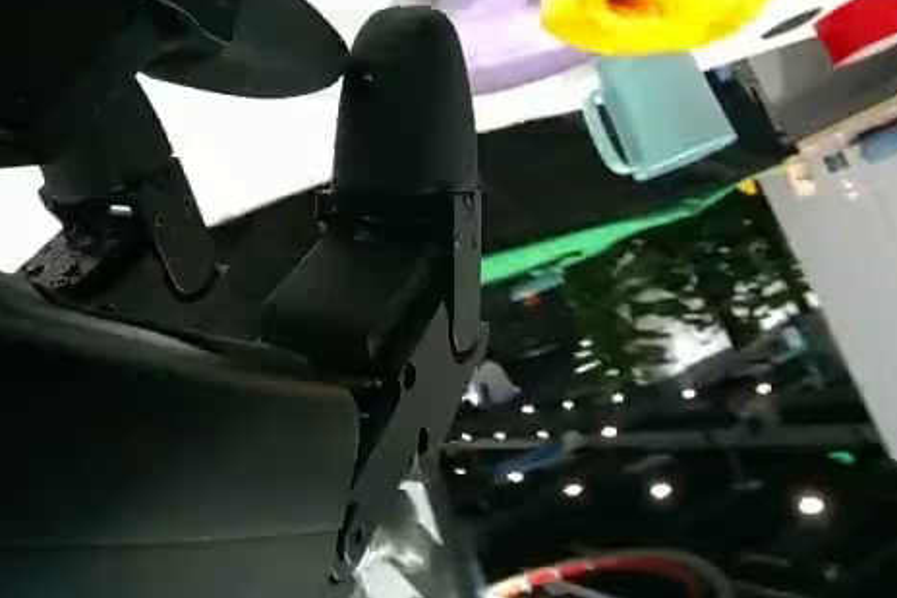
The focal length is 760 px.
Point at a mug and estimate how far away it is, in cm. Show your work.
Pixel: (667, 119)
Opposite edges: (592, 138), (704, 82)
Apparent size = √((704 − 592)² + (138 − 82)²) = 125 px
True size ≈ 9.0 cm
Depth = focal length × true size / apparent size = 760 × 9.0 / 125 = 54.7 cm
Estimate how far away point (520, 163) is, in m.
1.051
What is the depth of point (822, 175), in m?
2.428
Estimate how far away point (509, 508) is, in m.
5.160
